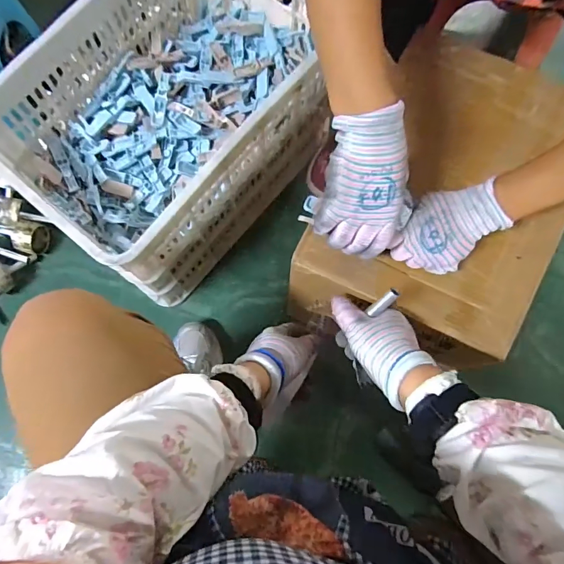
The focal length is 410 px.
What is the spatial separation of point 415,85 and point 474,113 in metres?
0.091

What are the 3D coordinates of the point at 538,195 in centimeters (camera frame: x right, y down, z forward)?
(28.4, -9.3, 49.1)

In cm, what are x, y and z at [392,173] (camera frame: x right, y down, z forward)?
(10.8, -10.5, 43.2)

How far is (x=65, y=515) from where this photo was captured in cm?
23.0

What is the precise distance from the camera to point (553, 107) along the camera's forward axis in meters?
0.603

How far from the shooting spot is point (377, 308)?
1.578 ft

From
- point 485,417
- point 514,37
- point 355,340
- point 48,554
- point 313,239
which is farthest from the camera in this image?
point 514,37

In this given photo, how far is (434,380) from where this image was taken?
0.394 metres

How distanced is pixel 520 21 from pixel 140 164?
2.803 feet

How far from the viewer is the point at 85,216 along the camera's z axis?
724 millimetres

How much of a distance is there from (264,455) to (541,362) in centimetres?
61.5

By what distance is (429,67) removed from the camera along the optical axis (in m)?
0.626

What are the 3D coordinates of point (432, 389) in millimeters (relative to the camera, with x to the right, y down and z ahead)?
(142, 105, 390)

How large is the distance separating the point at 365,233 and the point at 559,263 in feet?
2.456

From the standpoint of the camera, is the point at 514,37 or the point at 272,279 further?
the point at 514,37

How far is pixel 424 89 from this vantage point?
0.622 metres

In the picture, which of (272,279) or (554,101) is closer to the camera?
(554,101)

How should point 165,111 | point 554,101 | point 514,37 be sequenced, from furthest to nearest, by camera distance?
point 514,37
point 165,111
point 554,101

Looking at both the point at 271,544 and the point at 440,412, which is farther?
the point at 440,412

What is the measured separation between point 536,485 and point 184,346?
1.973 feet

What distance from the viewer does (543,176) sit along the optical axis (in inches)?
19.37

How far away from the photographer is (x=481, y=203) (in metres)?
0.499

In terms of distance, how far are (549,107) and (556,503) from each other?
516 millimetres
